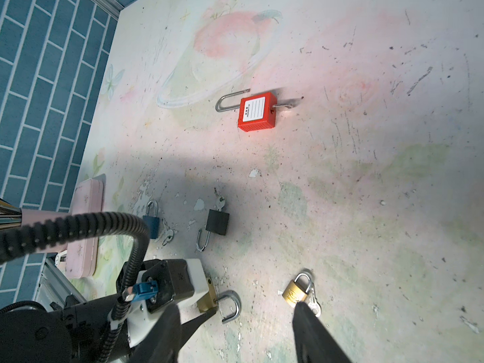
| the smaller brass padlock at (295, 295) lateral offset from jaws (cm) | right: 6.6 |
| the blue padlock at (155, 222) left-right offset from the jaws (cm) | left: 12.9 |
| the smaller brass padlock at (295, 295) forward separation from the jaw tips along the gripper's pointing direction (cm) | 9.8 |
| forward gap from the fingertips along the gripper's pointing direction to the blue padlock at (155, 222) (cm) | 25.8 |
